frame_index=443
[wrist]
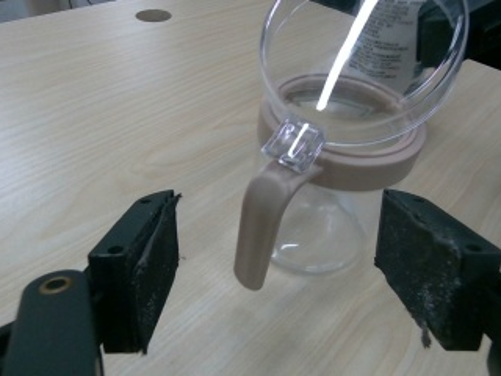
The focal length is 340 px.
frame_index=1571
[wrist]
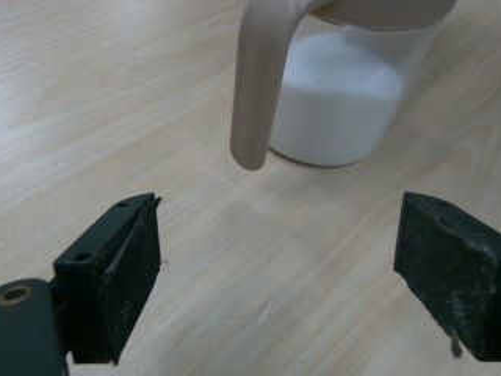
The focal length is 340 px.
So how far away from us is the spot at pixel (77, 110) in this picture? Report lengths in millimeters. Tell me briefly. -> I'd say 192 mm.
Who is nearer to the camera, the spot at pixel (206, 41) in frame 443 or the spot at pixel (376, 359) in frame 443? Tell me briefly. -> The spot at pixel (376, 359) in frame 443, I think.
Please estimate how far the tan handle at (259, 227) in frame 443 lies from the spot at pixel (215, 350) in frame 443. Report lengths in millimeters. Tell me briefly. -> ~75 mm
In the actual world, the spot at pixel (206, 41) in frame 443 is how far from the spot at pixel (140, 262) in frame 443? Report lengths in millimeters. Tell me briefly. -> Around 417 mm, point to point.
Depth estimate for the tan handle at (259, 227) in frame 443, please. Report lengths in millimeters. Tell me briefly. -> The tan handle at (259, 227) in frame 443 sits about 141 mm away.
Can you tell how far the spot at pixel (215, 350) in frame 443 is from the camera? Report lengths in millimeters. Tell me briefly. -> Roughly 171 mm from the viewpoint.
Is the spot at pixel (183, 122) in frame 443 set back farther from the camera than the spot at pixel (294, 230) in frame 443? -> Yes
